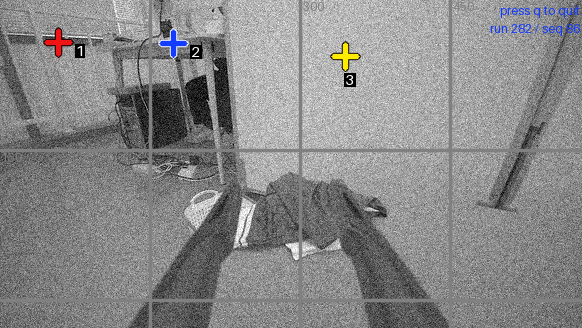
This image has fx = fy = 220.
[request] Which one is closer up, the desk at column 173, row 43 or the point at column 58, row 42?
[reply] the desk at column 173, row 43
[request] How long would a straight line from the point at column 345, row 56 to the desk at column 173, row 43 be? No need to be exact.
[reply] about 99 centimeters
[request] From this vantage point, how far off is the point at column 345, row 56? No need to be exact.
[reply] about 73 centimeters
